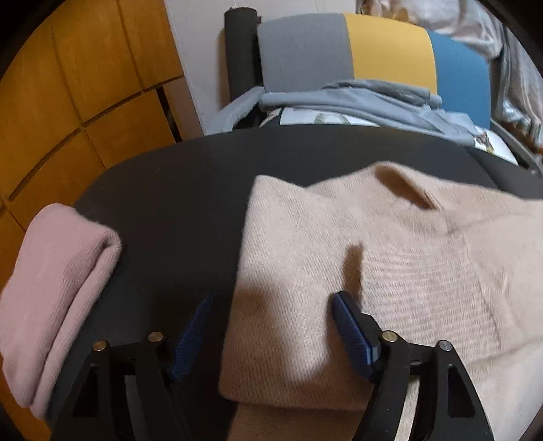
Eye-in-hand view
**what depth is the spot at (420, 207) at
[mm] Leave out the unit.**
140

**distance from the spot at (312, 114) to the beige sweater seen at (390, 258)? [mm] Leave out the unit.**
570

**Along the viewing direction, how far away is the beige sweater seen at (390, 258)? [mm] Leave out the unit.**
111

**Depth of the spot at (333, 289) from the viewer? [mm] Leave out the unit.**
110

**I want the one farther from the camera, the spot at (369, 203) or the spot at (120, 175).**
spot at (120, 175)

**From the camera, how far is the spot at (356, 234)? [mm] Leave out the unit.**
137

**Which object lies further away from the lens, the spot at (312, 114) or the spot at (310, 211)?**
spot at (312, 114)

